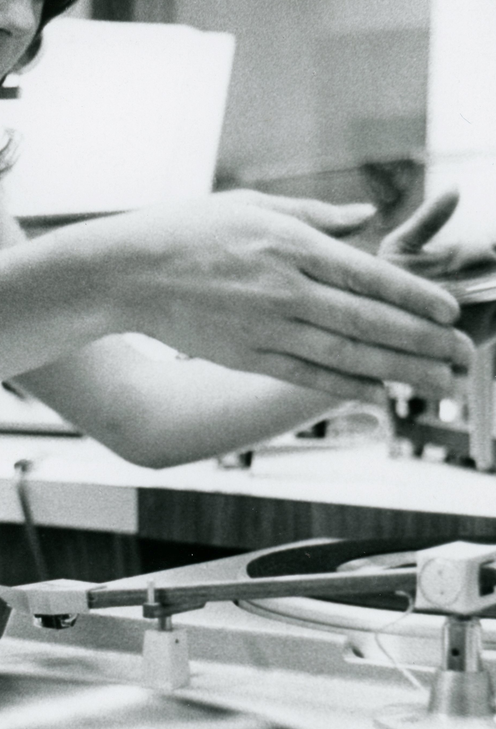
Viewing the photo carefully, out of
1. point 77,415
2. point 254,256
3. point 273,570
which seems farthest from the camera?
point 77,415

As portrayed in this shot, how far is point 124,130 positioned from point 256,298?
0.60ft

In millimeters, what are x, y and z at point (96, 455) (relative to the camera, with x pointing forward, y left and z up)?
(1021, 114, -68)

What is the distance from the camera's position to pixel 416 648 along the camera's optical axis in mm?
762

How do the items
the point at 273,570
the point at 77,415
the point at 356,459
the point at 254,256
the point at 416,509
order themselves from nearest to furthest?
the point at 254,256 → the point at 273,570 → the point at 77,415 → the point at 416,509 → the point at 356,459

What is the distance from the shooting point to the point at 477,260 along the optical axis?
89cm

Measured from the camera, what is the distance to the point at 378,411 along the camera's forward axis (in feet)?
4.92

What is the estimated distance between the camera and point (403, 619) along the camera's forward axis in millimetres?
772

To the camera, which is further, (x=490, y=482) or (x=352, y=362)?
(x=490, y=482)

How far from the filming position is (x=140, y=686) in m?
0.67

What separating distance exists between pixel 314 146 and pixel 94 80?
0.14 meters

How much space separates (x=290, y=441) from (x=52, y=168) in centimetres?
62

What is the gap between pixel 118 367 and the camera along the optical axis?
102 cm

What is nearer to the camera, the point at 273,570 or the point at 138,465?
the point at 273,570

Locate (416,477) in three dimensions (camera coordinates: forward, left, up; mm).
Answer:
(1426, -174, -118)

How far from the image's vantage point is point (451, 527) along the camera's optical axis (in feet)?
3.94

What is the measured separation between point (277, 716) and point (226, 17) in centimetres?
40

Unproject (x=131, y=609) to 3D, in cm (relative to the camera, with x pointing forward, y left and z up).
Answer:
(84, 7, -15)

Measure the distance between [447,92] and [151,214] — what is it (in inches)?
8.4

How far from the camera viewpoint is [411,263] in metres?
0.85

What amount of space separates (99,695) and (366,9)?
43cm

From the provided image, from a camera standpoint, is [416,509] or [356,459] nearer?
[416,509]

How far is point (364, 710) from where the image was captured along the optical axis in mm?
693
